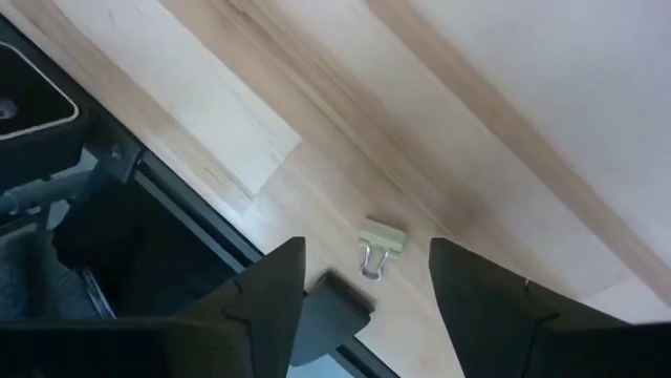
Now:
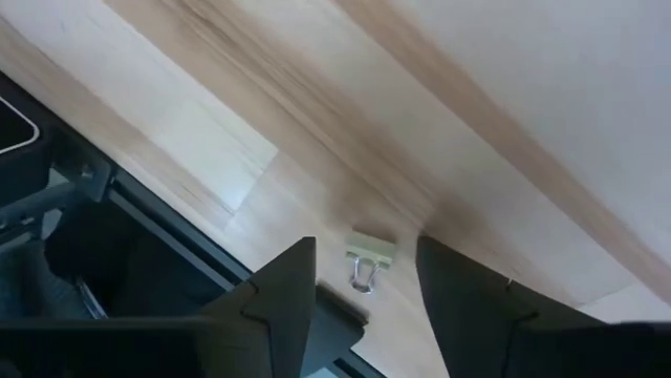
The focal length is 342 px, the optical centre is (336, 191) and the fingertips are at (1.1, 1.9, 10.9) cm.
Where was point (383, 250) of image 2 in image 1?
[394, 237]
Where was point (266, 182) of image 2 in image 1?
[287, 168]
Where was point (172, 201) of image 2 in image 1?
[195, 183]
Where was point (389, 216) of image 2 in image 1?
[401, 205]
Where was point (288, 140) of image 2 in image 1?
[311, 128]
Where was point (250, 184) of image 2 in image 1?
[271, 170]
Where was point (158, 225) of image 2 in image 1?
[179, 207]
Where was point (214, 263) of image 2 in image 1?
[229, 246]
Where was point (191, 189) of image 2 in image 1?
[215, 173]
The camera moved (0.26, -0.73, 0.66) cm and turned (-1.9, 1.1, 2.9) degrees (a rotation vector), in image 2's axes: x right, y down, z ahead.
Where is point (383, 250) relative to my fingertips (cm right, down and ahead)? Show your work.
In image 1: (394, 237)
Lens distortion: small
Without the rotation = (394, 237) rotated by (1.9, -1.1, -2.9) degrees = (389, 223)
Disparity in y = 223 - 250 = -27 px
Pixels from centre = 223 - 191 = 32 px
Depth = (focal length * move down - pixels from centre * move ahead) / disparity = (342 * (-0.73) - 32 * 0.66) / (-27) = (-249.66 - 21.12) / (-27) = -270.78 / (-27) = 10.0 cm
Right of the camera = (x - centre x) * depth / focal length = (383 - 336) * 10.0 / 342 = 1.4 cm
Down from the camera = (y - centre y) * depth / focal length = (250 - 191) * 10.0 / 342 = 1.7 cm
From the fingertips = (right, down, depth) - fingertips = (1.4, 1.7, 10.0) - (1.1, 1.9, 10.9) = (0.3, -0.2, -0.9) cm
Between the fingers? yes
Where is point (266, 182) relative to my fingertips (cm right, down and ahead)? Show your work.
In image 1: (287, 168)
Lens distortion: small
Without the rotation = (287, 168) rotated by (1.9, -1.1, -2.9) degrees = (279, 159)
Disparity in y = 159 - 182 = -23 px
Pixels from centre = 159 - 191 = -32 px
Depth = (focal length * move down - pixels from centre * move ahead) / disparity = (342 * (-0.73) - (-32) * 0.66) / (-23) = (-249.66 - (-21.12)) / (-23) = -228.54 / (-23) = 9.9 cm
Right of the camera = (x - centre x) * depth / focal length = (266 - 336) * 9.9 / 342 = -2.0 cm
Down from the camera = (y - centre y) * depth / focal length = (182 - 191) * 9.9 / 342 = -0.3 cm
From the fingertips = (right, down, depth) - fingertips = (-2.0, -0.3, 9.9) - (1.1, 1.9, 10.9) = (-3.1, -2.2, -1.0) cm
Between the fingers? no
